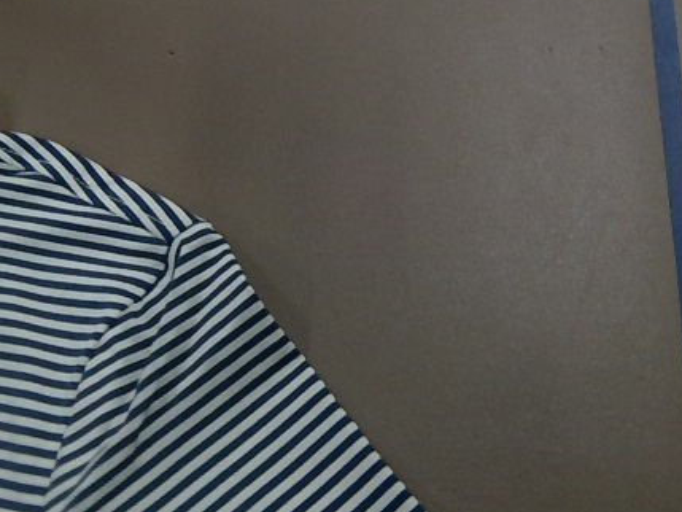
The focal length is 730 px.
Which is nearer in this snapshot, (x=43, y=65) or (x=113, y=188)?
(x=113, y=188)

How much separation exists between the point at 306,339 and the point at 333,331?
1.0cm

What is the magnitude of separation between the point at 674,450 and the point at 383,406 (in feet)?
0.318

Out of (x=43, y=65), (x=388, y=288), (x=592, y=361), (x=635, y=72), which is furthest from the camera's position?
(x=43, y=65)

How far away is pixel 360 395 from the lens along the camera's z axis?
0.264 metres

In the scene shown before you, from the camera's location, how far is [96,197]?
30.4 centimetres

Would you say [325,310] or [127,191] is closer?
[325,310]

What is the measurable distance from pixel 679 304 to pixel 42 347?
236 millimetres

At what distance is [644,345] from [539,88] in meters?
0.113

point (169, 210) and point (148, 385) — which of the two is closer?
point (148, 385)

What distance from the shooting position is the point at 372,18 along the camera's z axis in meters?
0.326

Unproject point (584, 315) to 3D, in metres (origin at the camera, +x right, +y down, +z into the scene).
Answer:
(0.087, 0.021, 0.264)

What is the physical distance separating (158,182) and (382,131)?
0.096 metres

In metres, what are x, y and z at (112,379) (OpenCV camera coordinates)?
(-0.083, 0.044, 0.271)

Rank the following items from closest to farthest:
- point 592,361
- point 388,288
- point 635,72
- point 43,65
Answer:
point 592,361
point 388,288
point 635,72
point 43,65

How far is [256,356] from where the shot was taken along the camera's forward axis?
269mm

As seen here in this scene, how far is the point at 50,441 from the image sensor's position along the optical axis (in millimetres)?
271

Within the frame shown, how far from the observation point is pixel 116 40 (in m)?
0.339

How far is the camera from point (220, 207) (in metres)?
0.300

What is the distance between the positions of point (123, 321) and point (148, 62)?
0.408 feet

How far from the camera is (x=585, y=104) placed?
29.6 centimetres

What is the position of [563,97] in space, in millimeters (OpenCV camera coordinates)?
(92, -65, 299)

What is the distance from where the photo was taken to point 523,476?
246 millimetres
